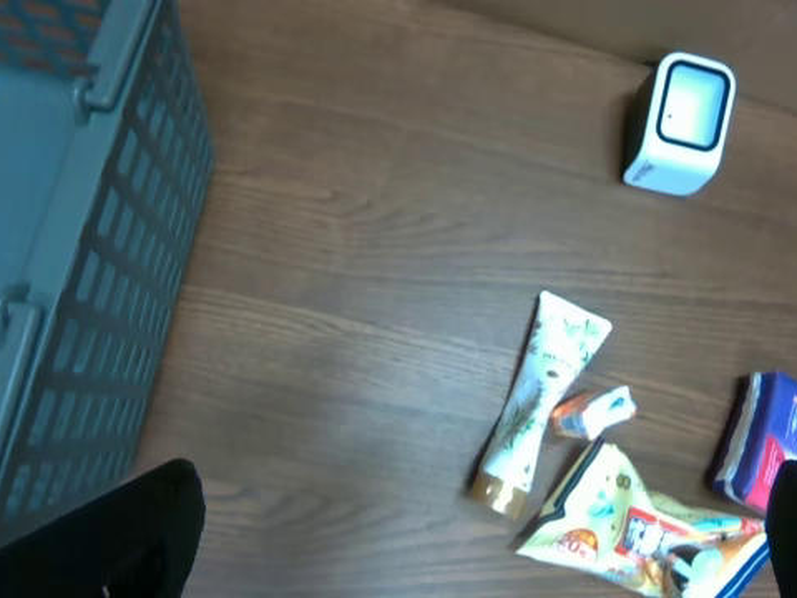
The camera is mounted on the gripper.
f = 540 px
the white tube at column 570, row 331 sideways correction: right 9.1 cm
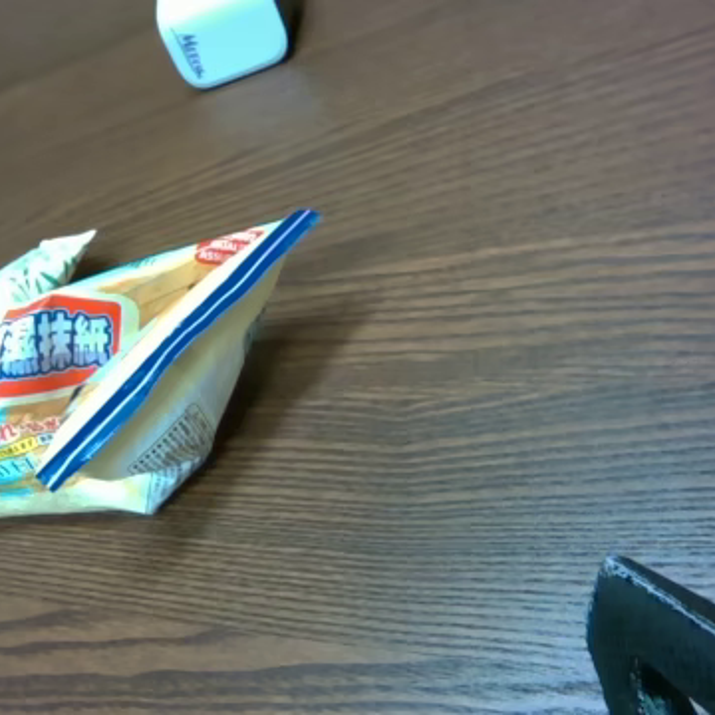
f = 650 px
the packet at column 92, row 400 sideways correction: left 6.3 cm
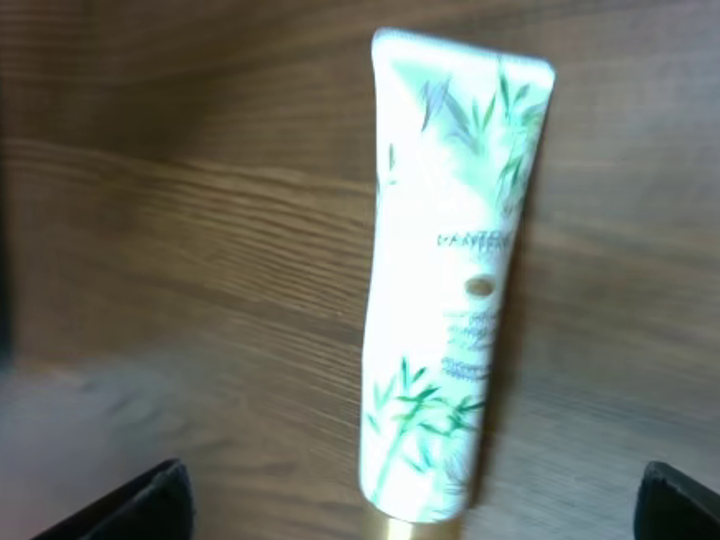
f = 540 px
the tube sideways correction: right 1.7 cm
